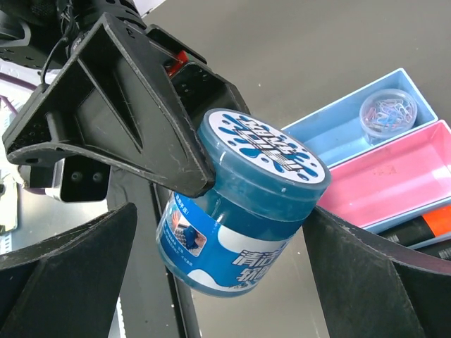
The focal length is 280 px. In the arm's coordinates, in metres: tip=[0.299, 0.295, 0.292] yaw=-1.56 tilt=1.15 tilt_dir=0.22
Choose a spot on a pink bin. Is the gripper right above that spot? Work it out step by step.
Pink bin: at (403, 176)
Going straight down, the gripper lands at: (218, 208)
Error right in the picture ≈ 0.130 m
Error up in the picture ≈ 0.059 m
Picture right, in the arm's axes = (cos(yaw), sin(yaw)) = (cos(-1.56), sin(-1.56)) = (0.011, -1.000)
Picture up, in the arm's axes = (-sin(yaw), cos(yaw)) = (1.000, 0.011)
Move = error right × picture right + error up × picture up = 0.130 × (0.011, -1.000) + 0.059 × (1.000, 0.011) = (0.060, -0.129) m
Target = tip + move = (0.299, 0.295) + (0.060, -0.129) = (0.359, 0.166) m
Length of the move = √(0.060² + (-0.129)²) = 0.142 m
Lined up (within 0.02 m)? 0.142 ≥ 0.02, so no
